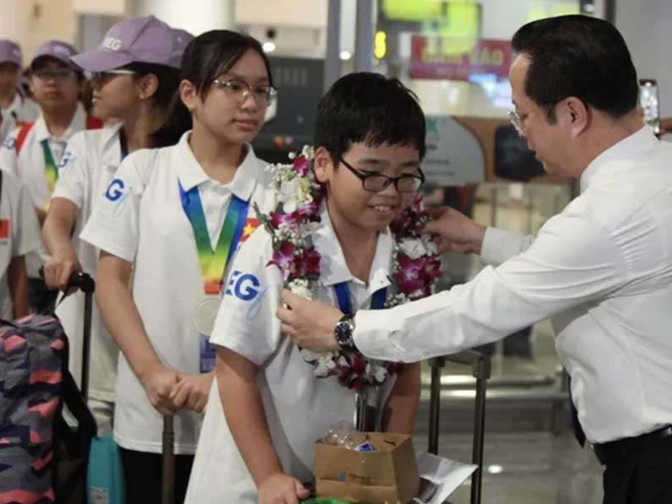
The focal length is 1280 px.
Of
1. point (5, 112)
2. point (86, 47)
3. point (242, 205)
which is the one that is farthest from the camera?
point (86, 47)

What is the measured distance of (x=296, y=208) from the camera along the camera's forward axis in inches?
111

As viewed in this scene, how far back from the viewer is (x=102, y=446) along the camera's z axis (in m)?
3.36

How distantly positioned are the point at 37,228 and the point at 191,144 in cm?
180

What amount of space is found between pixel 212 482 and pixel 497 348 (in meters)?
5.59

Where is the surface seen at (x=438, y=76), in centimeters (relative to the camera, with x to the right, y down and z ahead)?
(54, -93, 679)

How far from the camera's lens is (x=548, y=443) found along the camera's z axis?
7.16m

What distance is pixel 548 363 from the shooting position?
8.05m

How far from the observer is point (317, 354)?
8.94ft

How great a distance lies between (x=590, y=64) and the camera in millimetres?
2531

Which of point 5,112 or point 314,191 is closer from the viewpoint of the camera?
point 314,191

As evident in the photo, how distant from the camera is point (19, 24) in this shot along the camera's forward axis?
647 inches

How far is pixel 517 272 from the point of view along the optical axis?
255 centimetres

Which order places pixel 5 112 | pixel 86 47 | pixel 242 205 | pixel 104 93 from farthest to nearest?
pixel 86 47 → pixel 5 112 → pixel 104 93 → pixel 242 205

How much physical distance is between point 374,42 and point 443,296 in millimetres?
4225

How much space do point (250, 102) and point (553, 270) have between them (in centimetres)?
120

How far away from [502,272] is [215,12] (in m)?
5.65

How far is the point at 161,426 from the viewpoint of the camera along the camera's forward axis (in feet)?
11.2

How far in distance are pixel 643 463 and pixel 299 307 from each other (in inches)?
30.0

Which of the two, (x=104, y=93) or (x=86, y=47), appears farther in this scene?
(x=86, y=47)

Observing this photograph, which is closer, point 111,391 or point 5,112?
point 111,391

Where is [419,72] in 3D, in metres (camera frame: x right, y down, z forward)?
(0.44, -0.95, 6.77)

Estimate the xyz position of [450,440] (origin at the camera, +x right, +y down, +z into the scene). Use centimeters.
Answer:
(63, 103, 701)
